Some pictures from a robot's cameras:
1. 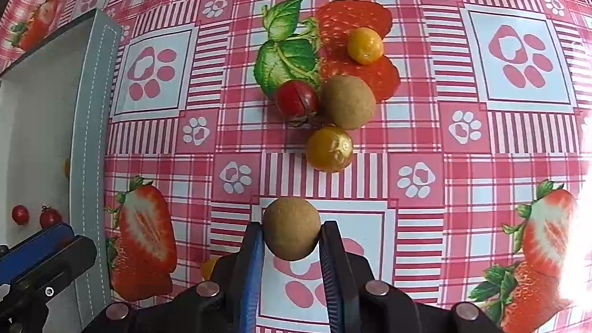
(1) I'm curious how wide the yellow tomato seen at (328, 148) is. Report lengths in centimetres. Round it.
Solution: 2 centimeters
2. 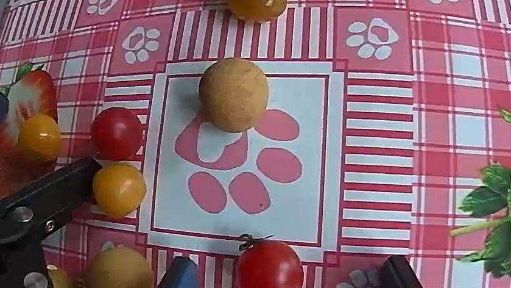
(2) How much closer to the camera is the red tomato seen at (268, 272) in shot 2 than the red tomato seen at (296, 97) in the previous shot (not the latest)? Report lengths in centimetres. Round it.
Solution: 3 centimeters
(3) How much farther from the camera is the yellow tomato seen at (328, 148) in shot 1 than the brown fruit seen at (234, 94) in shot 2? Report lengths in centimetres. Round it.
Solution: 2 centimeters
